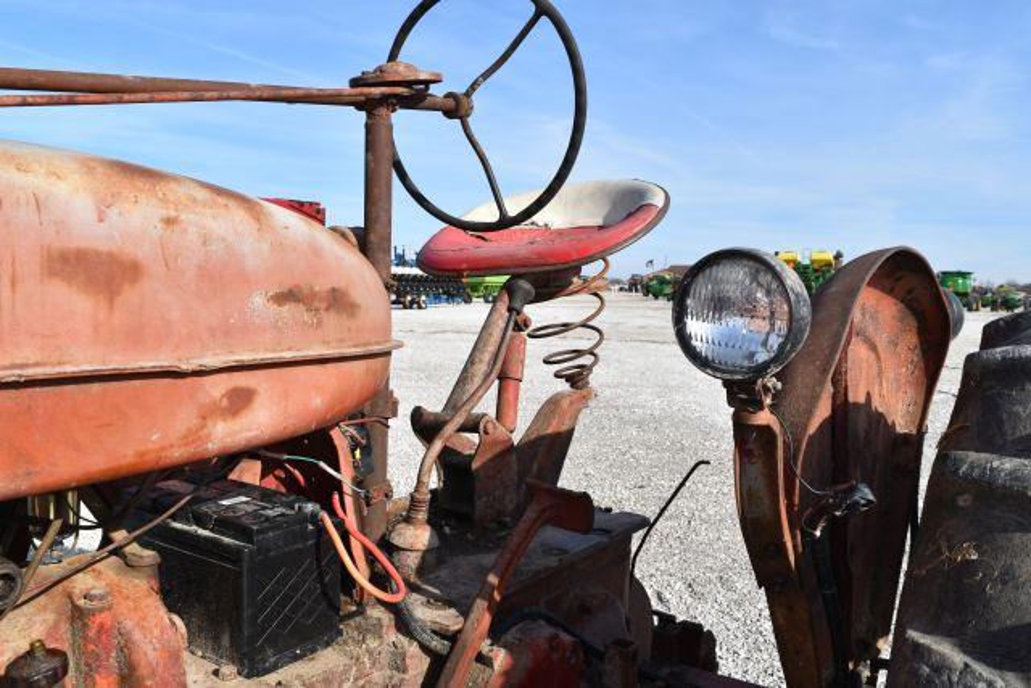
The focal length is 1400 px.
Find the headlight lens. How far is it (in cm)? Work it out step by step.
Position in the image: (741, 314)
Endpoints: (674, 323), (809, 306)
Span in pixels = √((809 - 674)² + (323 - 306)²) = 136 px
Real span ≈ 16.2 cm
Distance = focal length · real span / span in pixels = 1400 · 16.2 / 136 = 166.8 cm
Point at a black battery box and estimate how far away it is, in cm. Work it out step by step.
Position in the image: (245, 572)
Endpoints: (158, 484), (321, 648)
Span in pixels = √((321 - 158)² + (648 - 484)²) = 231 px
Real span ≈ 27.7 cm
Distance = focal length · real span / span in pixels = 1400 · 27.7 / 231 = 167.9 cm
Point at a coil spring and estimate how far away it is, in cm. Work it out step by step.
Position in the image: (559, 329)
Endpoints: (566, 381), (603, 258)
Span in pixels = √((603 - 566)² + (381 - 258)²) = 128 px
Real span ≈ 21.9 cm
Distance = focal length · real span / span in pixels = 1400 · 21.9 / 128 = 239.5 cm
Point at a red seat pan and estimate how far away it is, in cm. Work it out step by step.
Position in the image: (551, 231)
Endpoints: (419, 263), (667, 202)
Span in pixels = √((667 - 419)² + (263 - 202)²) = 255 px
Real span ≈ 40.8 cm
Distance = focal length · real span / span in pixels = 1400 · 40.8 / 255 = 224.0 cm
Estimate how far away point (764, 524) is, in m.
1.785
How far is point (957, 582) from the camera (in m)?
1.585
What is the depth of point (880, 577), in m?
2.142
